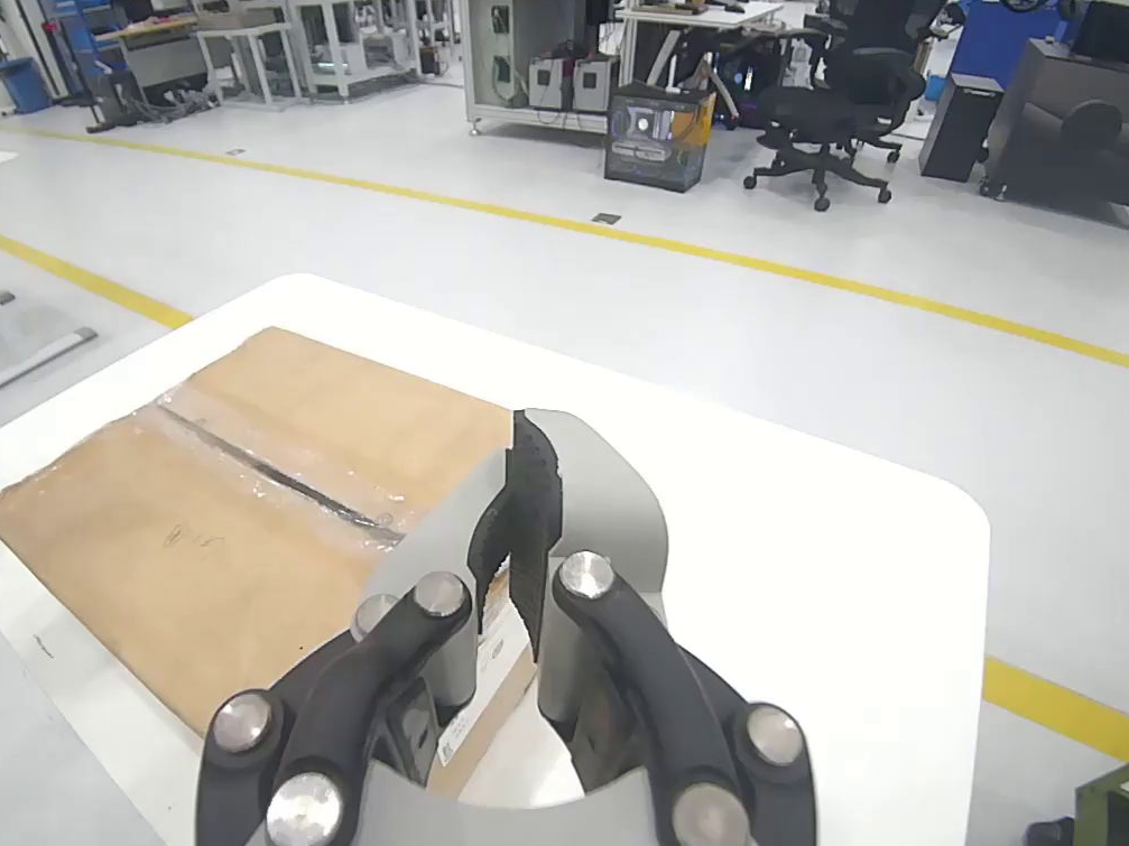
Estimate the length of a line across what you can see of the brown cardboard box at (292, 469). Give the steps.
Real span ≈ 23.4 cm
Opposite edges: (86, 625), (416, 377)
Apparent span = √((416 − 86)² + (625 − 377)²) = 413 px
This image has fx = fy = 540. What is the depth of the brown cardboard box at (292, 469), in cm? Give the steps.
Depth = focal length × real span / apparent span = 540 × 23.4 / 413 = 30.6 cm
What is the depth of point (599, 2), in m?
3.243
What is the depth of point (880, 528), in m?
0.472
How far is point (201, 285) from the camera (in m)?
2.204
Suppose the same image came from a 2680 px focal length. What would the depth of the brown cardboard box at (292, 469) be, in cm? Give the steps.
Depth = focal length × real span / apparent span = 2680 × 23.4 / 413 = 151.8 cm
